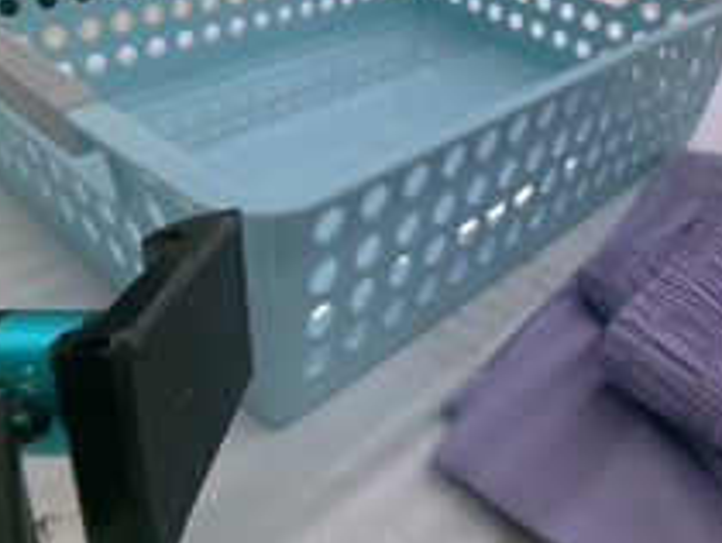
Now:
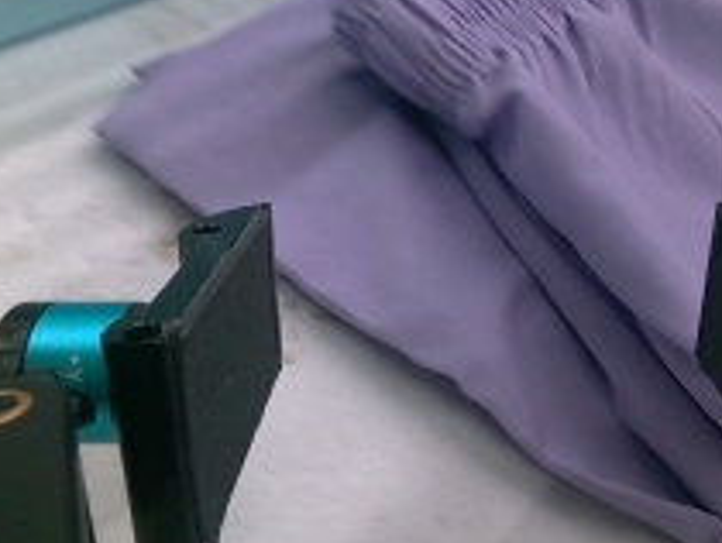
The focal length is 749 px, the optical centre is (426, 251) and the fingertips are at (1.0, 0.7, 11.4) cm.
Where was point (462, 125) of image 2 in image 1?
[719, 444]
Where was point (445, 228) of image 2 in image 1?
[716, 530]
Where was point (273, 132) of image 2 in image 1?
[560, 449]
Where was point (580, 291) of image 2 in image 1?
out of view
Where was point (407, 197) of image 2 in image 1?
[678, 502]
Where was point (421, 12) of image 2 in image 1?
[675, 356]
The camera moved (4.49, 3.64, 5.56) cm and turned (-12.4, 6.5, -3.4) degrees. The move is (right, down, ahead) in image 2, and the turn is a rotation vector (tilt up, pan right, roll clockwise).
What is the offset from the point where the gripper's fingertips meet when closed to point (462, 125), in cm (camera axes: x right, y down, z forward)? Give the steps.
In image 1: (719, 444)
Lens distortion: small
With the camera's turn undone = (719, 444) rotated by (12.4, -6.5, 3.4) degrees = (611, 287)
Shift in y = 287 - 125 = 162 px
Pixels from centre = 287 - 251 = 36 px
Depth = (focal length · move down - pixels from centre · move ahead) / shift = (749 · 3.64 - 36 · 5.56) / 162 = (2726.36 - 200.16) / 162 = 2526.2 / 162 = 15.6 cm
Right of the camera = (x - centre x) · depth / focal length = (462 - 426) · 15.6 / 749 = 0.7 cm
Down from the camera = (y - centre y) · depth / focal length = (125 - 251) · 15.6 / 749 = -2.6 cm
Offset = (right, down, depth) - fingertips = (0.7, -2.6, 15.6) - (1.0, 0.7, 11.4) = (-0.3, -3.3, 4.2) cm
Is that point where the fingertips would close? no
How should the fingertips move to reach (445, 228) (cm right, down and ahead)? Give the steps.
In image 1: (716, 530)
Lens distortion: small
With the camera's turn undone = (716, 530) rotated by (12.4, -6.5, 3.4) degrees = (598, 363)
Shift in x = 598 - 445 = 153 px
Pixels from centre = 598 - 426 = 172 px
Depth = (focal length · move right - pixels from centre · move ahead) / shift = (749 · 4.49 - 172 · 5.56) / 153 = (3363.01 - 956.32) / 153 = 2406.69 / 153 = 15.7 cm
Right of the camera = (x - centre x) · depth / focal length = (445 - 426) · 15.7 / 749 = 0.4 cm
Down from the camera = (y - centre y) · depth / focal length = (228 - 251) · 15.7 / 749 = -0.5 cm
Offset = (right, down, depth) - fingertips = (0.4, -0.5, 15.7) - (1.0, 0.7, 11.4) = (-0.6, -1.2, 4.3) cm
Is that point where the fingertips would close? no
